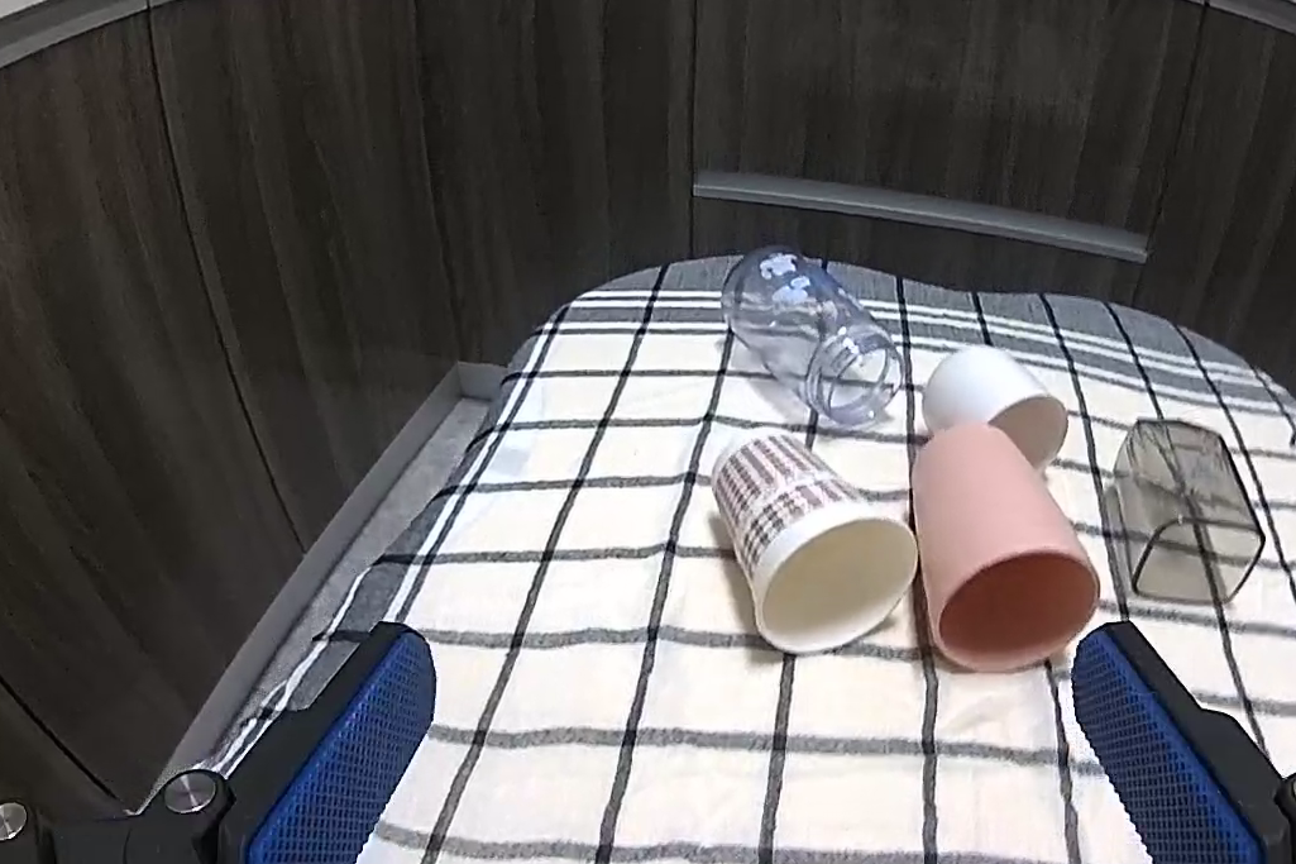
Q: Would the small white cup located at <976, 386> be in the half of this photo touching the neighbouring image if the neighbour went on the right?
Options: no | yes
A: yes
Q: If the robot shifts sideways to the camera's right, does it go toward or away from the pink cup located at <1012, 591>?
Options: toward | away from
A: toward
